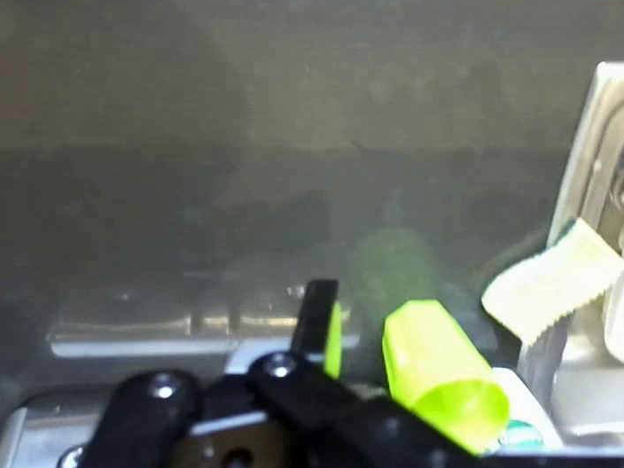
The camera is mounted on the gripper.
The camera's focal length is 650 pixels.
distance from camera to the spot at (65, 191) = 467 millimetres
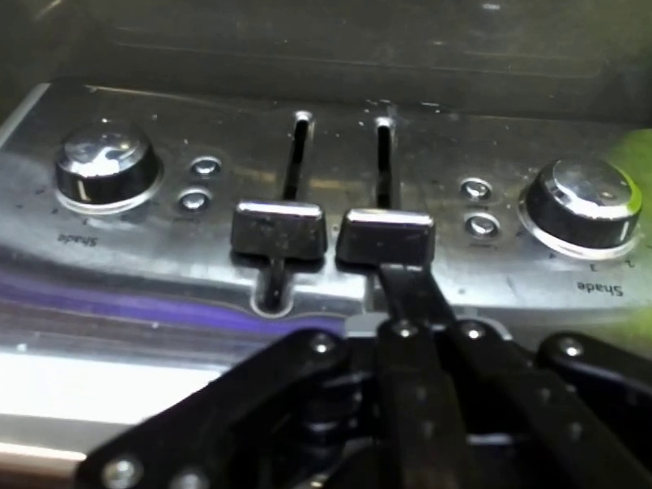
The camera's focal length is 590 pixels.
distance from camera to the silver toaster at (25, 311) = 175 millimetres
